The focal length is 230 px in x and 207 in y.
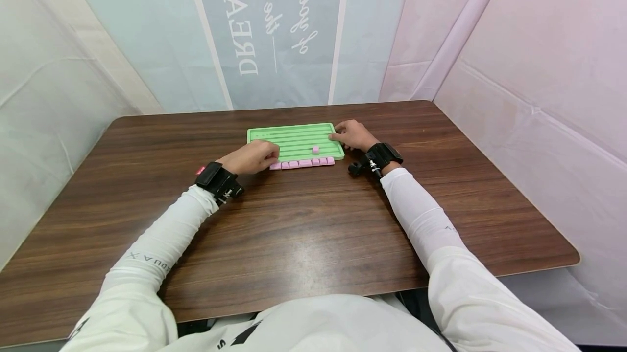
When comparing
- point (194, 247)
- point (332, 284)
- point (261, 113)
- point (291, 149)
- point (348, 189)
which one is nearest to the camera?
point (332, 284)

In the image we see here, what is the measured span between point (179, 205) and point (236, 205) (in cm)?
11.3

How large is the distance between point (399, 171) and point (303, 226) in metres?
0.226

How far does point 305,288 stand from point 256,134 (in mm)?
431

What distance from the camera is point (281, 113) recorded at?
0.694 metres

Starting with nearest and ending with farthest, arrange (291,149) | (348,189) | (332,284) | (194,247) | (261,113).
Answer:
(332,284) → (194,247) → (348,189) → (291,149) → (261,113)

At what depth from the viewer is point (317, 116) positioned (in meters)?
0.687

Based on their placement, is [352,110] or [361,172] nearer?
[361,172]

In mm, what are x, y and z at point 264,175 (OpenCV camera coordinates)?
(-106, 0, 525)

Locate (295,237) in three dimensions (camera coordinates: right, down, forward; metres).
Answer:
(-0.028, 0.128, 0.422)

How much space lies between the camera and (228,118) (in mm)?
671

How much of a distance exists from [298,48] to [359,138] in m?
0.308

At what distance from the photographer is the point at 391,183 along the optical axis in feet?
1.457

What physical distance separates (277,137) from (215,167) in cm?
23.8

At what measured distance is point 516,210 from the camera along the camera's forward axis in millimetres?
463

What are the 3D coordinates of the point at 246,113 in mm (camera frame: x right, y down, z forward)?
(-198, -215, 703)

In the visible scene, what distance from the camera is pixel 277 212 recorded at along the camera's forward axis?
456mm

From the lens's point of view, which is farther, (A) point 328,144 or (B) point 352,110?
(B) point 352,110

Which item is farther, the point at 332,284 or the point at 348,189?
the point at 348,189

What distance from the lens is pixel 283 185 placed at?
20.00 inches

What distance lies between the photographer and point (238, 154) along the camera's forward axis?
431 mm

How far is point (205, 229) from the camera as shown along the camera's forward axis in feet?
1.404

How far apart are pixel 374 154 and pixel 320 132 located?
183 mm
